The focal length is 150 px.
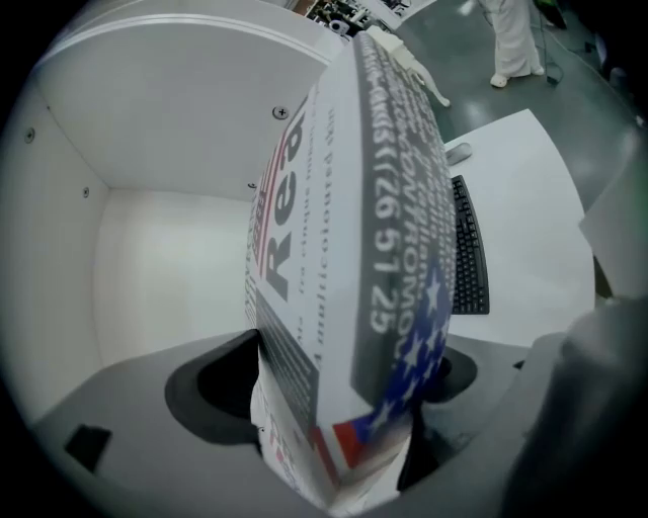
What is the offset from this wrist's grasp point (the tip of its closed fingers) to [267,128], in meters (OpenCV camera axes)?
(-0.063, -0.177, 0.006)

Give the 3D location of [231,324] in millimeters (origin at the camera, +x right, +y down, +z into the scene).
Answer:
(-147, 105, 208)

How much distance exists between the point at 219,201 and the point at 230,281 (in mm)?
136

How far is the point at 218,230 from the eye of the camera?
0.216 m

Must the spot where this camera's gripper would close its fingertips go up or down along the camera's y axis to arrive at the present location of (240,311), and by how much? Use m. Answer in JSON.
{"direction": "down", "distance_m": 0.032}

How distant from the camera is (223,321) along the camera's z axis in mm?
202

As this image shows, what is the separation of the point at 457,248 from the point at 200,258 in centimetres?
61.2

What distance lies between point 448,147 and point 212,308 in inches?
31.67

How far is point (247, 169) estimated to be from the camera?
0.559 ft

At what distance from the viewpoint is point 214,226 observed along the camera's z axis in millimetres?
213

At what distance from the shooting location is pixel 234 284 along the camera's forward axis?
0.221 meters

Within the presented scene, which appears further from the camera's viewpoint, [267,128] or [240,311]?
[240,311]

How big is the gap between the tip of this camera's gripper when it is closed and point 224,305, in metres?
0.193

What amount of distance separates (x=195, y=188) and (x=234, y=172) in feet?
0.269

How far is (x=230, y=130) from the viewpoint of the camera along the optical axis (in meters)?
0.108

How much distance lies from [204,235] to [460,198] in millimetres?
643

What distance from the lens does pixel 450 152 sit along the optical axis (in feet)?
1.223

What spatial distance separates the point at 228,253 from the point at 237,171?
0.412ft

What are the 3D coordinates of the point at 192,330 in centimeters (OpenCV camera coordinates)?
(-19.8, 10.9, 17.4)

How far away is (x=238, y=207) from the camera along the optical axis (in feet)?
0.779

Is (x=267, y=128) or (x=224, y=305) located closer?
(x=267, y=128)

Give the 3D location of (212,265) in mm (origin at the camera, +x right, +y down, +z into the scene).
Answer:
(-174, 12, 205)

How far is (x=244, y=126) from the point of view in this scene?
0.356 ft
